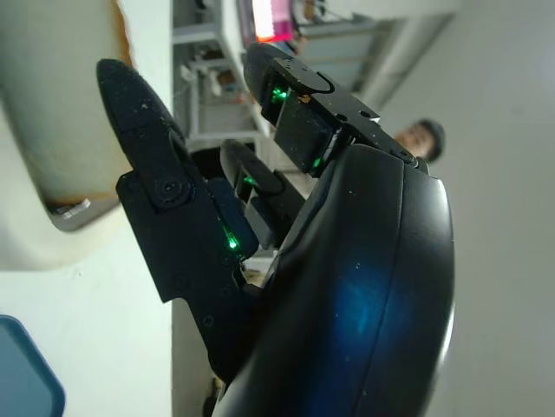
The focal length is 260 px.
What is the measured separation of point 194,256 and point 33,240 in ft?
0.33

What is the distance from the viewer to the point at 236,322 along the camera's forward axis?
66mm

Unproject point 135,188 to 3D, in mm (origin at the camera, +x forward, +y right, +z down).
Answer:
(74, -38, -5)

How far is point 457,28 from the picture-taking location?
2.68 meters

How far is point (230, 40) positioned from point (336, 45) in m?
3.01

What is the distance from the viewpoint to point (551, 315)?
5.982ft

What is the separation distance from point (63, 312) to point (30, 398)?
0.09m

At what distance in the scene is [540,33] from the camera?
1884 millimetres

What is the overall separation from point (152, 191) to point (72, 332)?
1.158ft

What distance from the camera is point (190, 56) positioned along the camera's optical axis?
2.24 meters

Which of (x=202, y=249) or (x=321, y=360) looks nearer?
(x=321, y=360)

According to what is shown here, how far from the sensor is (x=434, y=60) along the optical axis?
3003mm

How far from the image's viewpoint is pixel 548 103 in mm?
1872

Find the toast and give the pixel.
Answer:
(61, 87)

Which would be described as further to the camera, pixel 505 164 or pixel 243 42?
pixel 505 164

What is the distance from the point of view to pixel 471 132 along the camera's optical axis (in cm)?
253.3

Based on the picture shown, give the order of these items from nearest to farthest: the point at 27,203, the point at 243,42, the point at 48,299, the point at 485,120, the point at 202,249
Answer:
the point at 202,249, the point at 27,203, the point at 48,299, the point at 243,42, the point at 485,120

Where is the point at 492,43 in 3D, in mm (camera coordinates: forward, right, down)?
(2286, 2030, -1447)
